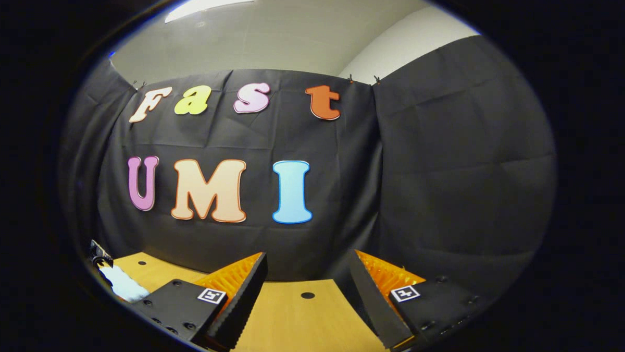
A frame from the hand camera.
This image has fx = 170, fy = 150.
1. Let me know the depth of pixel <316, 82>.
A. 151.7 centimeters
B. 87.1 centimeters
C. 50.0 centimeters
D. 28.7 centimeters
B
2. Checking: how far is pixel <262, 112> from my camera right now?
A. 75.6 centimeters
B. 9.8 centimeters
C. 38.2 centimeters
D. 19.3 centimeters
A
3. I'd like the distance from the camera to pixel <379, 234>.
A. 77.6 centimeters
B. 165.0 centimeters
A
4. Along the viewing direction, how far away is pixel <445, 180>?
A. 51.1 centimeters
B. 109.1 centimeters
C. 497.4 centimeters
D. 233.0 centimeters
A
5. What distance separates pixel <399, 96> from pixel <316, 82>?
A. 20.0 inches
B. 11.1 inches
A
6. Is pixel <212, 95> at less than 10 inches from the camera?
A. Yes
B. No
B
